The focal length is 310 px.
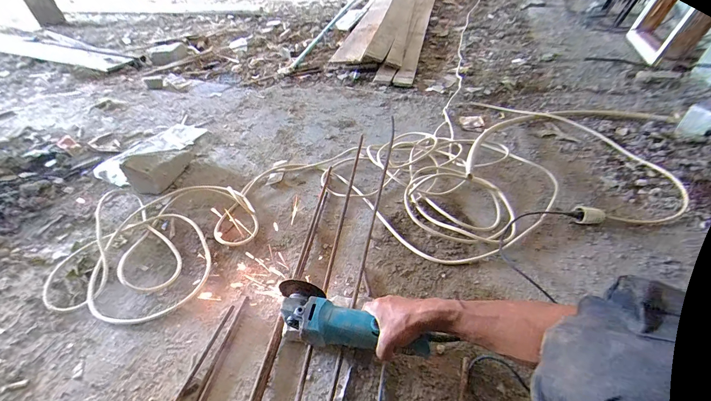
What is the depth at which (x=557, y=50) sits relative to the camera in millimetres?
1802

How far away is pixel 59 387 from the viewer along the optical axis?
571 mm

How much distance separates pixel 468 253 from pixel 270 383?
525 millimetres

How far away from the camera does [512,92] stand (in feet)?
4.625

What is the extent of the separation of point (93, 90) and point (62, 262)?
1404 millimetres

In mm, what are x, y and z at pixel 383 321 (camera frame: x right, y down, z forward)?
(45, 191, 485)

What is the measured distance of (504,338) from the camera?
404 mm

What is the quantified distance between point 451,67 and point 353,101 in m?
0.683

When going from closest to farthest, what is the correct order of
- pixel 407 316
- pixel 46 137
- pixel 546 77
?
1. pixel 407 316
2. pixel 46 137
3. pixel 546 77

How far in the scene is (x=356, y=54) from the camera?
1555 millimetres

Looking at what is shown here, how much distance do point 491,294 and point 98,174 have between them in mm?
1269

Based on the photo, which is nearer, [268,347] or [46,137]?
[268,347]

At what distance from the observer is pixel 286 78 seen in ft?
5.573

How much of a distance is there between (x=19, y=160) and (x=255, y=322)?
1176mm

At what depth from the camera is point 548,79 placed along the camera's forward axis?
4.901 feet

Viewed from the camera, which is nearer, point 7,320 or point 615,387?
point 615,387

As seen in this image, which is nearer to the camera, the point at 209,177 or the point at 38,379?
the point at 38,379

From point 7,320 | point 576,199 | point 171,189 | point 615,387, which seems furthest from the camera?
point 171,189

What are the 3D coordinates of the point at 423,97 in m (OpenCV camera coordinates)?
(0.322, -0.488, 1.452)

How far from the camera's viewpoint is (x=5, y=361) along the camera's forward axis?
61.0 cm

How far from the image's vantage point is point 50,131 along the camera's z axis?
131.5 centimetres

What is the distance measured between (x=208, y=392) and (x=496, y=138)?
1147 mm

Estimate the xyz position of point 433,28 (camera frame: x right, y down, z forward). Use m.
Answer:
(0.609, -1.342, 2.387)
